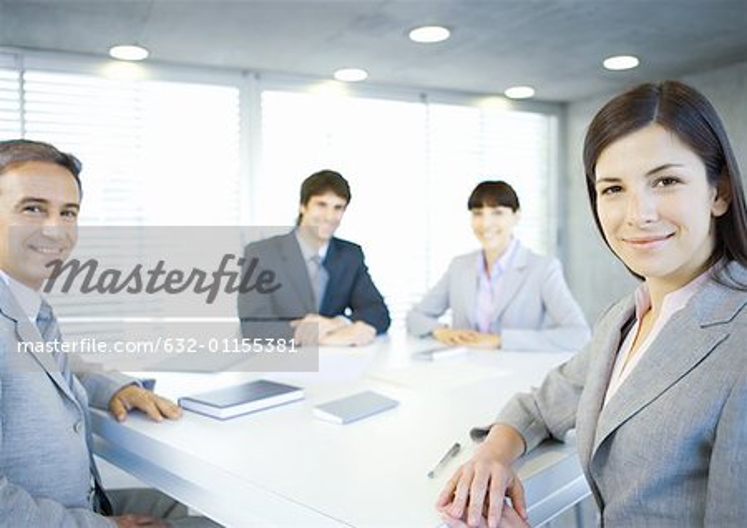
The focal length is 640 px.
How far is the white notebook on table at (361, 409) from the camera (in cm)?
154.7
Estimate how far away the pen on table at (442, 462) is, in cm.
123.4
